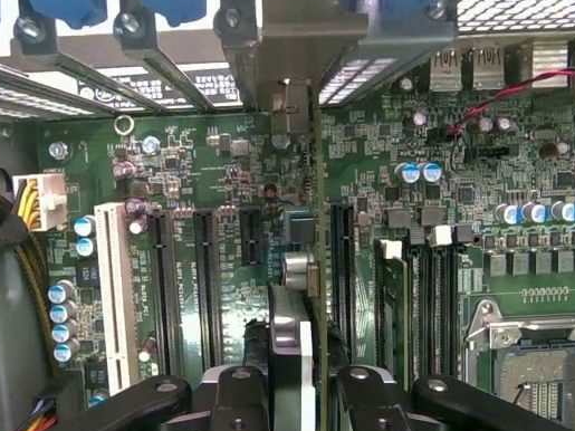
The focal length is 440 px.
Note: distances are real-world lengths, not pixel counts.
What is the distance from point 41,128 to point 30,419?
0.122 meters

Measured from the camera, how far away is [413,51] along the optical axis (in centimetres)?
9.6

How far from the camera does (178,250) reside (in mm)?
200

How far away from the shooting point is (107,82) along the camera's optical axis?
0.121 m

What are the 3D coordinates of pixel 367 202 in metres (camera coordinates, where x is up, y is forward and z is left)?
(0.006, 0.202, -0.036)

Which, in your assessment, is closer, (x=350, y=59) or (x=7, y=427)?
(x=350, y=59)

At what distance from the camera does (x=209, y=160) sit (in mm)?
196

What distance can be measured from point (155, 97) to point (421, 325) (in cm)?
15.4

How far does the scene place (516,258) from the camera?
8.09 inches

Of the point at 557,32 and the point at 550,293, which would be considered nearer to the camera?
the point at 557,32

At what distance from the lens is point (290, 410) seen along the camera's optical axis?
0.383 ft

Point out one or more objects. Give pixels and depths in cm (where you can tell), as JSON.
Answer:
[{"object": "CPU socket", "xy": [549, 369], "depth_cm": 21.4}, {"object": "gpu", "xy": [293, 335]}]

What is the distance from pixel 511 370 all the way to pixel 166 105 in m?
0.198

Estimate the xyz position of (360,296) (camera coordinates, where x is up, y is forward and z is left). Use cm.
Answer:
(-3.7, 20.7, -3.3)

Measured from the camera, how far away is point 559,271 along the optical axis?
205 millimetres

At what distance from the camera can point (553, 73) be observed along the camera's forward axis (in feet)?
0.503

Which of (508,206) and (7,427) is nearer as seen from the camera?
(7,427)

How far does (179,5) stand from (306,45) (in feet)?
0.095
